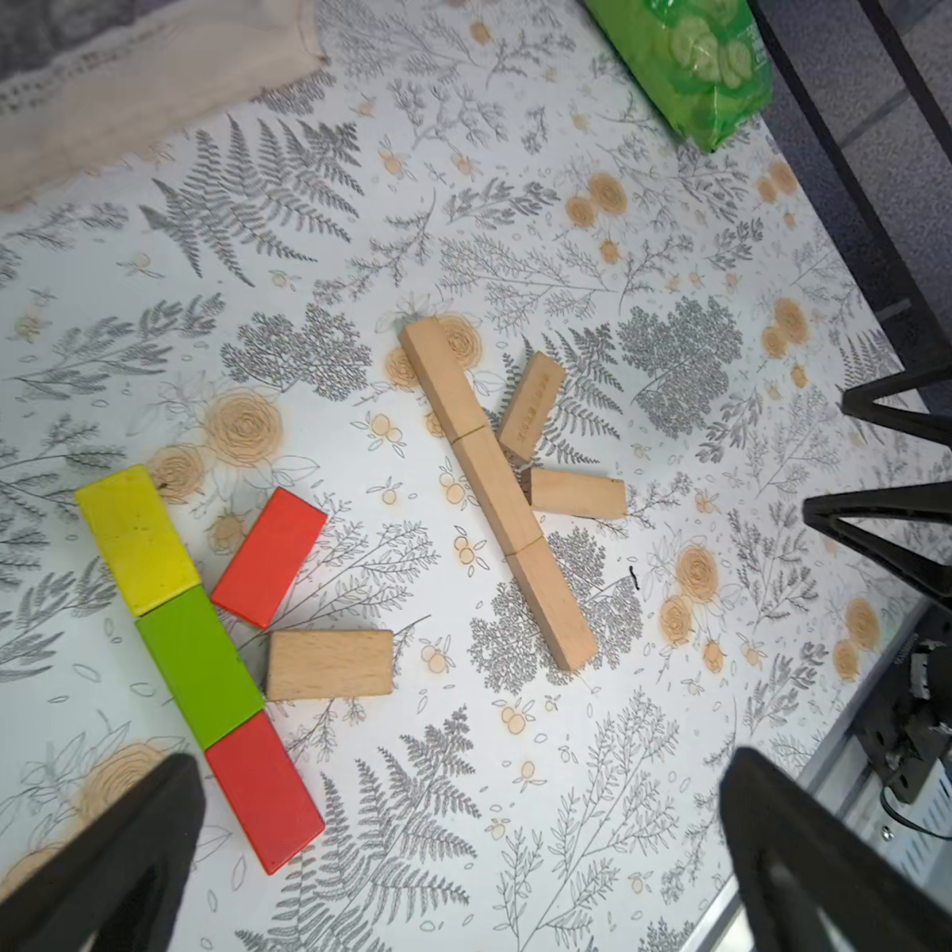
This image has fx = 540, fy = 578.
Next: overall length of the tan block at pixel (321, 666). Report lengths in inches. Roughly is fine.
2
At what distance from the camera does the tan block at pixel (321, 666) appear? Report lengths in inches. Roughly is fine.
10
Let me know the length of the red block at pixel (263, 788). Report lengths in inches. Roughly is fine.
2
